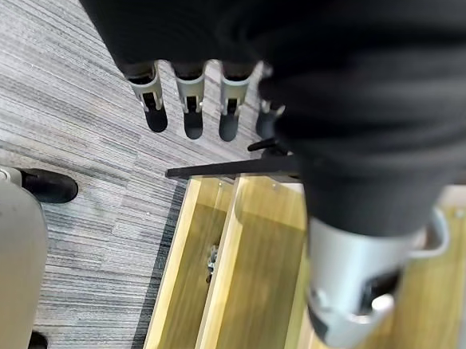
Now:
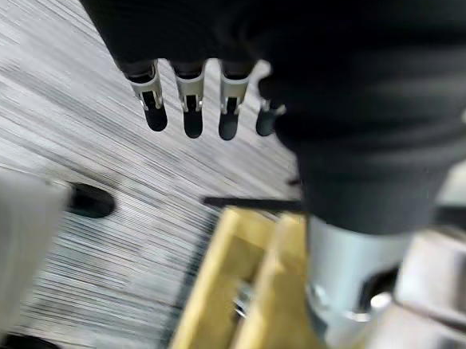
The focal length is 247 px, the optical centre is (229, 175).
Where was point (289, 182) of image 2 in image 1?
[251, 148]
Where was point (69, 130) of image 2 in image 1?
[12, 114]
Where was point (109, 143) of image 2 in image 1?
[60, 124]
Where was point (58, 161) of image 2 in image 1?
[7, 148]
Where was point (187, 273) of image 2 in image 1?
[162, 245]
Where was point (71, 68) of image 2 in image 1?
[4, 45]
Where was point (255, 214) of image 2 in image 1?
[221, 182]
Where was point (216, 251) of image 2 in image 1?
[187, 221]
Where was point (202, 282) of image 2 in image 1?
[176, 251]
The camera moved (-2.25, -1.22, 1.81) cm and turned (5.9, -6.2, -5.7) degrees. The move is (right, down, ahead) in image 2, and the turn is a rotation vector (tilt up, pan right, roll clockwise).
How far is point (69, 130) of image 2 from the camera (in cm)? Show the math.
Same point in image 1: (12, 114)
Lens distortion: small
Without the rotation = (12, 114) rotated by (-5.9, 6.2, 5.7) degrees = (64, 126)
Disparity in x = 64 - 69 = -5 px, too small to triangulate
Estimated depth ~ 53.4 cm
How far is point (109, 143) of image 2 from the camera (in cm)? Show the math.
Same point in image 1: (60, 124)
Lens distortion: small
Without the rotation = (60, 124) rotated by (-5.9, 6.2, 5.7) degrees = (103, 139)
Disparity in x = 103 - 109 = -6 px, too small to triangulate
Estimated depth ~ 57.2 cm
